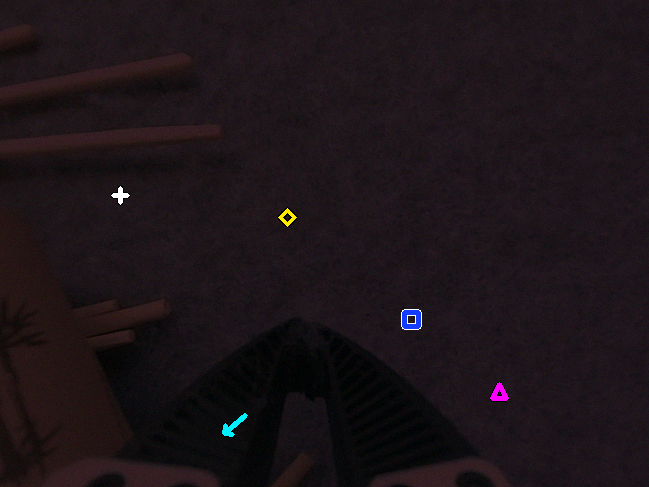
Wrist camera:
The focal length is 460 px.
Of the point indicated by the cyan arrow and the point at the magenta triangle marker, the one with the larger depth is the point at the magenta triangle marker.
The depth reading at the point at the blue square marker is 14 cm.
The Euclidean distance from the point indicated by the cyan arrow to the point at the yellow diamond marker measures 7 cm.
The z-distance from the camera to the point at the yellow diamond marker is 14 cm.
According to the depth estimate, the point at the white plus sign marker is 15 cm from the camera.
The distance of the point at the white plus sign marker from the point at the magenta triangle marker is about 13 cm.
